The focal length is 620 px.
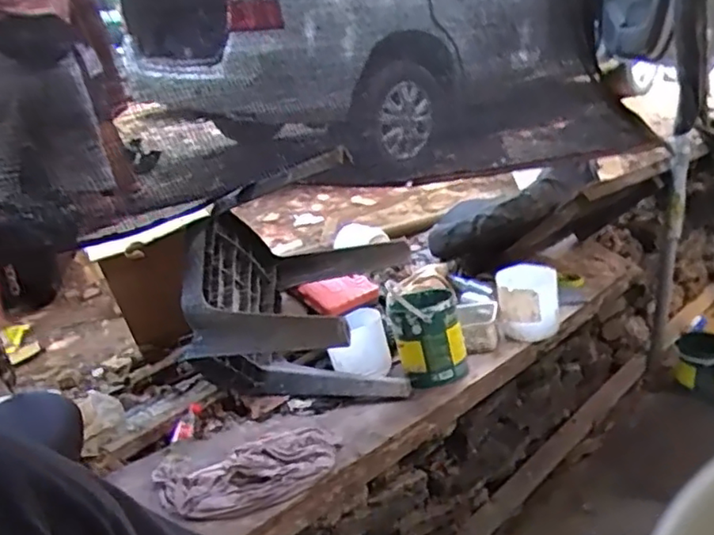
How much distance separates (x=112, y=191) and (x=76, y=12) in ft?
2.833

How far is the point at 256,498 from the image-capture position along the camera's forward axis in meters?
1.126

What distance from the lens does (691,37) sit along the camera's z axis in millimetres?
2125

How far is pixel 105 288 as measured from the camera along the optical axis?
2.253m

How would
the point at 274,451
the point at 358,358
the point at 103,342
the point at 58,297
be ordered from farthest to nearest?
the point at 58,297 > the point at 103,342 > the point at 358,358 > the point at 274,451

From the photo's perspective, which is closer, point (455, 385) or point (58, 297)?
point (455, 385)

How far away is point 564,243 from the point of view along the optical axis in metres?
2.419

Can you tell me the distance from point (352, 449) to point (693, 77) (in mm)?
1810

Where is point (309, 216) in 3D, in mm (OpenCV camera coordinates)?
(-221, -240, 2894)

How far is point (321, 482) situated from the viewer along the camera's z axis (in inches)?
45.65

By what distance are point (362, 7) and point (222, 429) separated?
1.022m

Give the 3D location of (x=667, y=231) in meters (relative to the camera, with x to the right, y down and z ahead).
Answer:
(1.152, -0.133, 2.285)

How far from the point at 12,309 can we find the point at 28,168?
130.4 centimetres

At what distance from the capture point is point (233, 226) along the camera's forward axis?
5.347 feet

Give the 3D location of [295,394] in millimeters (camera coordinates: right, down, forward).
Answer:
(-153, 317, 1539)

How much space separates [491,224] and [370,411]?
0.759m

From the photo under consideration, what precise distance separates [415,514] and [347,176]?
2.884ft

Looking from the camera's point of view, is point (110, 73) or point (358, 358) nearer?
point (358, 358)

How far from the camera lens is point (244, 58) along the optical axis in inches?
46.29

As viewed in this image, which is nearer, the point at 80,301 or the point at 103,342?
the point at 103,342

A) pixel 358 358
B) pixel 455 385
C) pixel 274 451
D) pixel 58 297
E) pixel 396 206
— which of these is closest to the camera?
pixel 274 451

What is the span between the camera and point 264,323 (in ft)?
4.148

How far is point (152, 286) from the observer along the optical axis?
1550mm
